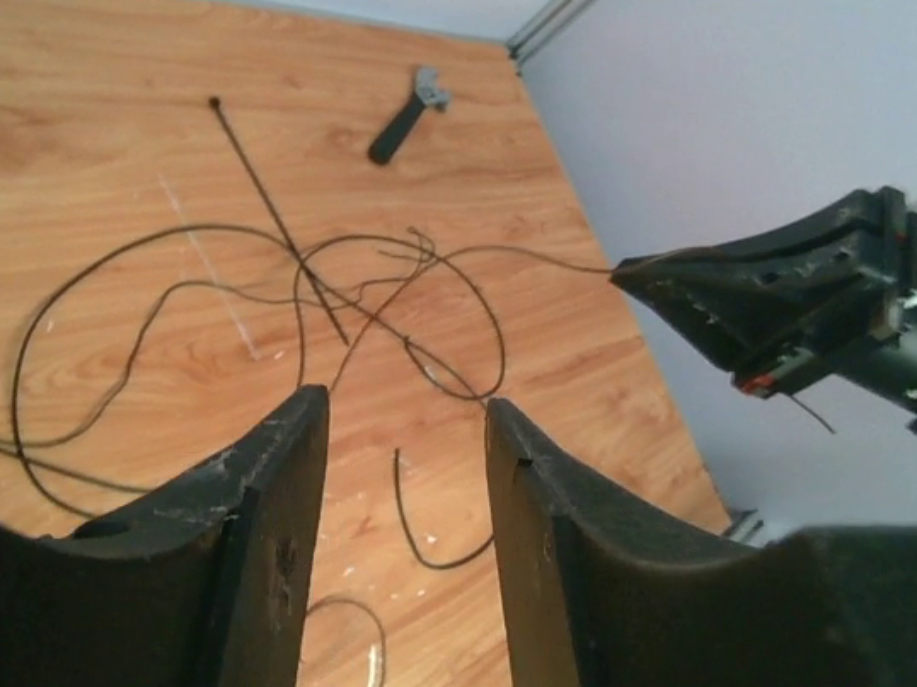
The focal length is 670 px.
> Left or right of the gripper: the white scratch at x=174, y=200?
Hmm, left.
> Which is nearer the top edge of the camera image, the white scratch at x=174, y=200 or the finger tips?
The white scratch at x=174, y=200 is nearer the top of the camera image than the finger tips.
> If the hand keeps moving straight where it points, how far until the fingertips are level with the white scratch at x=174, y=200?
Roughly 32.5 centimetres ahead of the tips.
